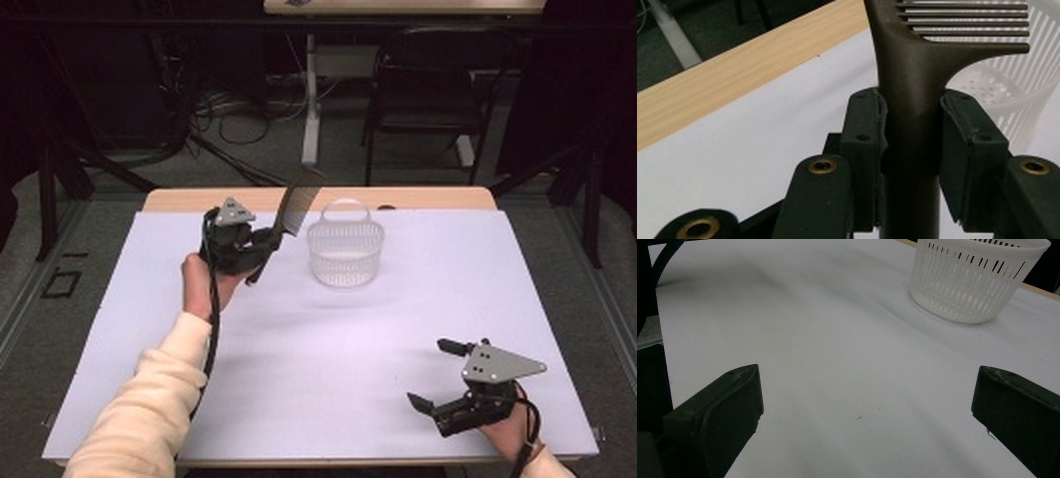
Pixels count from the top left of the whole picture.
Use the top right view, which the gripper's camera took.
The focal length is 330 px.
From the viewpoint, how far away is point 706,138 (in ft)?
0.972

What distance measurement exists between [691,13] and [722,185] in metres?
1.566

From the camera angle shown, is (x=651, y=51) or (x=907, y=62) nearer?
(x=907, y=62)

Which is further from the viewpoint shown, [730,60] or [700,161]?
[730,60]

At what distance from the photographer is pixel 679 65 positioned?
54.35 inches

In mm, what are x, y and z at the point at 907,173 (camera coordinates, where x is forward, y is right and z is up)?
(98, 18, -16)

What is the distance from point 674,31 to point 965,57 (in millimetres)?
1586

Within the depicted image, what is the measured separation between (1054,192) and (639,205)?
28.2 centimetres

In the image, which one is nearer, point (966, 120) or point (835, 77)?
point (966, 120)

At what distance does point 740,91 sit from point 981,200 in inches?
12.54

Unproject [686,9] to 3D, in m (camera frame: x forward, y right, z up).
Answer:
(1.621, -0.739, 0.507)

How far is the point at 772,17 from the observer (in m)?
1.509

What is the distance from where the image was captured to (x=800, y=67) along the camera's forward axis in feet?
1.117

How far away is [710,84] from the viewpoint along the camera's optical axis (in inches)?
14.51

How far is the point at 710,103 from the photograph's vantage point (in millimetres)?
351

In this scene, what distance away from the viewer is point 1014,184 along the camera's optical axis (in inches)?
2.58

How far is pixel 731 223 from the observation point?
65 mm
